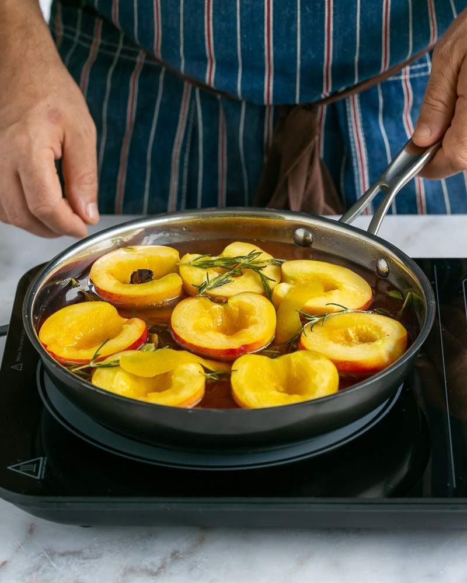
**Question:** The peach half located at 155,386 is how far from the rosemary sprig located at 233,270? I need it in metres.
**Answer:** roughly 0.143 m

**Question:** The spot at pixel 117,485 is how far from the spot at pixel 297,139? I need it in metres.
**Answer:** roughly 0.513 m

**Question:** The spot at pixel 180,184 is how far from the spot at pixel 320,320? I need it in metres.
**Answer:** roughly 0.470 m

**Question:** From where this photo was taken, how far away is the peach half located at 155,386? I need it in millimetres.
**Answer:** Looks like 704 mm.

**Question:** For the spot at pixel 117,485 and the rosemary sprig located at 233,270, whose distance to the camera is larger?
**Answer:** The rosemary sprig located at 233,270 is the farther one.

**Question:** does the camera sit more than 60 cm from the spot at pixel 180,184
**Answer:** Yes

